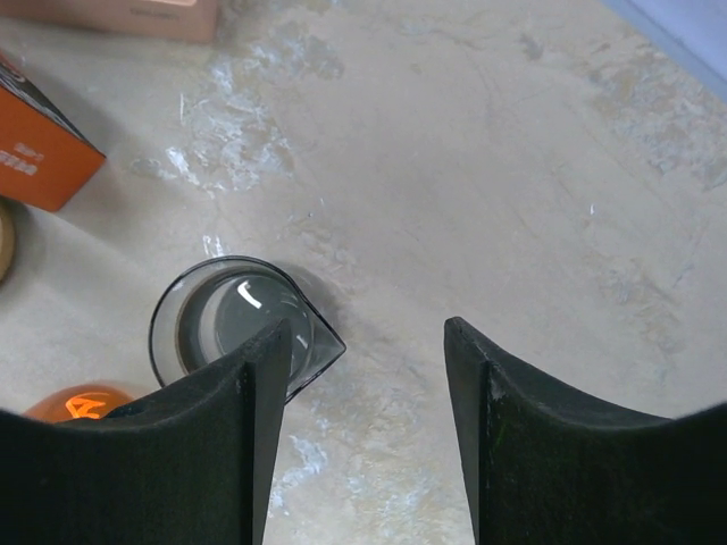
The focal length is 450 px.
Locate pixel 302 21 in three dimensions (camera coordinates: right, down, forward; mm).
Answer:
(-52, -195, 335)

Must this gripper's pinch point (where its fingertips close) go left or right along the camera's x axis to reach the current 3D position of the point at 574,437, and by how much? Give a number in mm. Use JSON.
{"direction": "right", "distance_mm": 26}

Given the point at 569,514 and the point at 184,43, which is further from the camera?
the point at 184,43

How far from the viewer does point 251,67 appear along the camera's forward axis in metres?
0.330

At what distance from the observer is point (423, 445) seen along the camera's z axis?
323 mm

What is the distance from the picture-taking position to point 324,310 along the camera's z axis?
32.3 cm

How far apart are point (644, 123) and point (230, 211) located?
0.331 m

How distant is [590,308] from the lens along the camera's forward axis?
0.340 m

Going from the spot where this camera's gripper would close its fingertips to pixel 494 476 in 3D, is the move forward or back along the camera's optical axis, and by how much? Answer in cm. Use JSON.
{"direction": "back", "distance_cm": 5.9}

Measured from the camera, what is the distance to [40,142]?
0.830ft

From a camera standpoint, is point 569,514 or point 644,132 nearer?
point 569,514

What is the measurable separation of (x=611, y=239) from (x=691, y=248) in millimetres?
67

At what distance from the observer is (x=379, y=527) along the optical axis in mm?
317

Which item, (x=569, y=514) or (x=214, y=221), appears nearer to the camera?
(x=569, y=514)

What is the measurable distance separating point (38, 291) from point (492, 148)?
34.5cm

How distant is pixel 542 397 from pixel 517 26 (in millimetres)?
358

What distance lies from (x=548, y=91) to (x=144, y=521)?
38.0 centimetres

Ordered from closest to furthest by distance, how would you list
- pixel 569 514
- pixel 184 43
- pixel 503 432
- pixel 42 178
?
pixel 569 514
pixel 503 432
pixel 42 178
pixel 184 43

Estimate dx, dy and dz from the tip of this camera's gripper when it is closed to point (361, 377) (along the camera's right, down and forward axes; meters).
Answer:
(-0.006, 0.056, 0.173)

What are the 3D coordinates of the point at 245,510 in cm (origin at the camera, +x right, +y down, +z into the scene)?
(-2.7, 5.0, 9.5)

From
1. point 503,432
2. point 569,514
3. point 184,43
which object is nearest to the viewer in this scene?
point 569,514

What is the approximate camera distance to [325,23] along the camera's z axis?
336 mm

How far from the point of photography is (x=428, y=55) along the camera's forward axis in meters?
0.342

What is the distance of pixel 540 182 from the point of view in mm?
343

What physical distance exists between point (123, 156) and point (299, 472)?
260 mm

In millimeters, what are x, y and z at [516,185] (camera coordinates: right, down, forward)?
(111, -71, 341)

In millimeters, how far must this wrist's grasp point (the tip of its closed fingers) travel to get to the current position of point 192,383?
69
